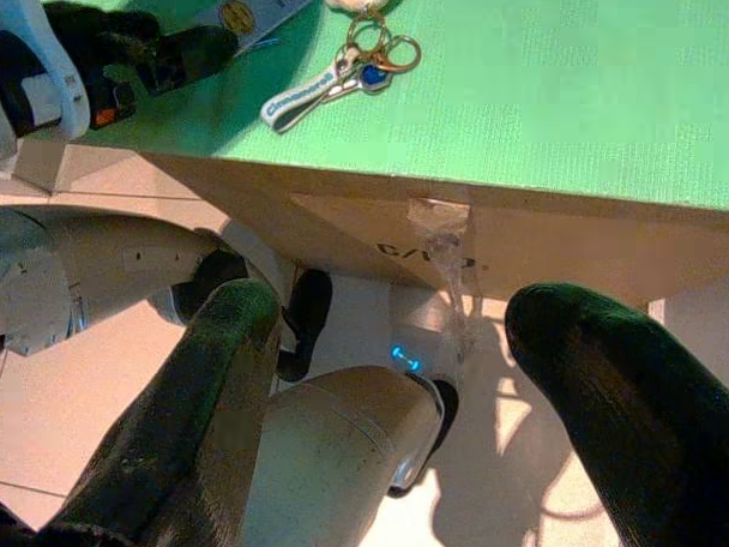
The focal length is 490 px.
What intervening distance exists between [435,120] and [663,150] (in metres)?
0.12

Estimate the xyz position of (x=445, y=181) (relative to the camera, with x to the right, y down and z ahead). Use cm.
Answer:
(4.6, -5.2, 27.4)

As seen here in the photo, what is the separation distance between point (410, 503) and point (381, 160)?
0.57m

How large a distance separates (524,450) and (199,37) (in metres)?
0.63

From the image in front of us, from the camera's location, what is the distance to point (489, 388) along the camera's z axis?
0.69 meters

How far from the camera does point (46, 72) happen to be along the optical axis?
233 mm

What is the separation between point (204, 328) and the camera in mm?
77

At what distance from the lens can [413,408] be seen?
1.050 feet

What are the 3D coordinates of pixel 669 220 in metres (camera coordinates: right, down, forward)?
(0.174, -0.030, 0.273)

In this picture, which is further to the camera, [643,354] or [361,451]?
[361,451]

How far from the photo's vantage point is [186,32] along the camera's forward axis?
280 mm

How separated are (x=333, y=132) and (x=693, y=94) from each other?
0.19 metres

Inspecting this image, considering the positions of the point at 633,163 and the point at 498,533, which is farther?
the point at 498,533

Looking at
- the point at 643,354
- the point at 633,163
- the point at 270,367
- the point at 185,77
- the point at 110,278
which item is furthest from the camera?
the point at 110,278

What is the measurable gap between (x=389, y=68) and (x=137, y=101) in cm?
17.4

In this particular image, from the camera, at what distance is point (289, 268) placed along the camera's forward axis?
772 mm

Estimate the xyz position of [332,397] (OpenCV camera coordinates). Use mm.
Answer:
(-17, 65, 250)

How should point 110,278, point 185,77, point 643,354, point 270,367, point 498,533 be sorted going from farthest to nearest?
point 498,533 → point 110,278 → point 185,77 → point 270,367 → point 643,354

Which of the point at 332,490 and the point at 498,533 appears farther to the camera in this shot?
the point at 498,533

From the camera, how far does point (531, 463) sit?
65.8 centimetres

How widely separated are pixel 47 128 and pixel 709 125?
0.34 m

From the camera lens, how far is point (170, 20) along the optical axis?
32.6cm

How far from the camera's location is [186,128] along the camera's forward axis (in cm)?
31.4
